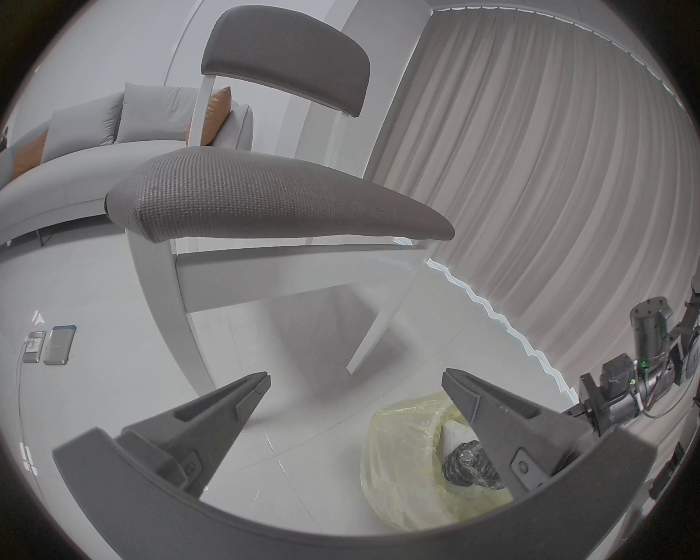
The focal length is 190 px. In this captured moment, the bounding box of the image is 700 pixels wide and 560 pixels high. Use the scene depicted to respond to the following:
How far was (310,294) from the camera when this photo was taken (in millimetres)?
721

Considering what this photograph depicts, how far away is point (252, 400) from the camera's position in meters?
0.07

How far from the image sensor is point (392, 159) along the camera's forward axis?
170.3cm

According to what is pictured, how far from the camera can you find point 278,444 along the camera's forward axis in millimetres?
298

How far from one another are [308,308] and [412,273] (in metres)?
0.44

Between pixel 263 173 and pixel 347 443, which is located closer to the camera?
pixel 263 173

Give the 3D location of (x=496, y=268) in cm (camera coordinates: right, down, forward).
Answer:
(103.3, -9.4, 113.1)

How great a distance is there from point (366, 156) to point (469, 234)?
1.39 m

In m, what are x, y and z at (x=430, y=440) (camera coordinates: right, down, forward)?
(0.104, 0.207, 0.188)

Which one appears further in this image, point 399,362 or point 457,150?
point 457,150

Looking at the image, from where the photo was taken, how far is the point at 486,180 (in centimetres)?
111.1

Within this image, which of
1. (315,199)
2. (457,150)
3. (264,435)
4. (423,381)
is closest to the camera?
(315,199)

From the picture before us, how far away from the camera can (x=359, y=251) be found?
19.7cm

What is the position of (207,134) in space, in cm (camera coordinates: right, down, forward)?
(-59.3, -61.1, 53.2)

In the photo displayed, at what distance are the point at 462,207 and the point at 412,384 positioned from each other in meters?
1.33

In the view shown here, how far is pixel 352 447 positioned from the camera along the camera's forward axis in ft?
1.11

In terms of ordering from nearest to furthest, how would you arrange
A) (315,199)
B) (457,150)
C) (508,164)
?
1. (315,199)
2. (508,164)
3. (457,150)

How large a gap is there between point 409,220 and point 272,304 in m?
0.56

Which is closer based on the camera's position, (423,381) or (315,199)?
(315,199)

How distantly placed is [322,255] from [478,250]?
147.0cm

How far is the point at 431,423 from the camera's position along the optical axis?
0.688 ft

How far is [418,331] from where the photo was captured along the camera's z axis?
2.471ft

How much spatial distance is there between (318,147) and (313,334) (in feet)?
5.58
